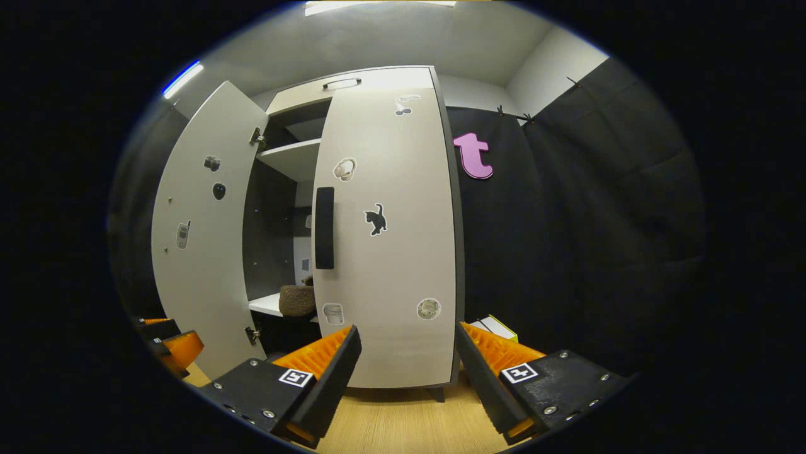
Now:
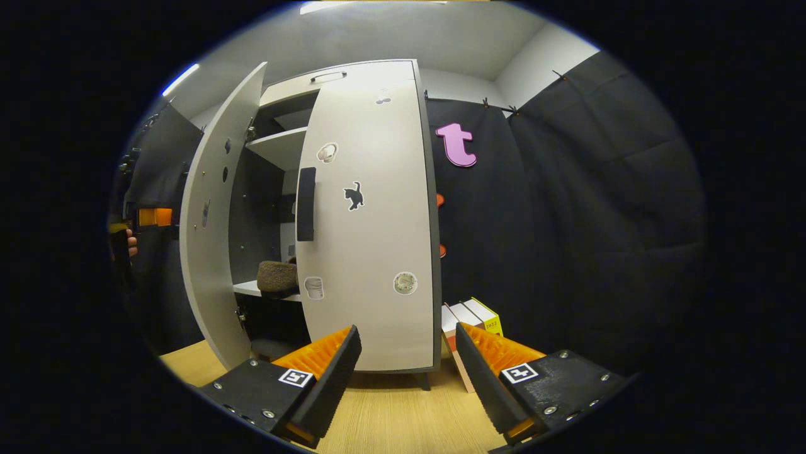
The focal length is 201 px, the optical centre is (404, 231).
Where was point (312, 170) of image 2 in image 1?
[330, 190]
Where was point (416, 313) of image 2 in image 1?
[438, 337]
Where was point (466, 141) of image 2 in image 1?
[482, 152]
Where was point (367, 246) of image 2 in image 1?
[390, 272]
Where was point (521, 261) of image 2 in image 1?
[536, 274]
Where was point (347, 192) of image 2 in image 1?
[369, 214]
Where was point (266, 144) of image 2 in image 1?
[277, 156]
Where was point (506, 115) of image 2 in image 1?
[521, 123]
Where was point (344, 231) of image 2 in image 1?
[365, 255]
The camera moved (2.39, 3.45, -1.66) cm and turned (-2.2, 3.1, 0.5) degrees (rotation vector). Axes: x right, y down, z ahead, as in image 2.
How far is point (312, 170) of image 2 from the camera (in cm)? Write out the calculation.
Same point in image 1: (330, 190)
Lens distortion: too large to triangulate
Depth ≈ 31.8 cm
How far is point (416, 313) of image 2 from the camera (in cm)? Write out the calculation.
Same point in image 1: (438, 337)
Lens distortion: too large to triangulate
Depth ≈ 35.1 cm
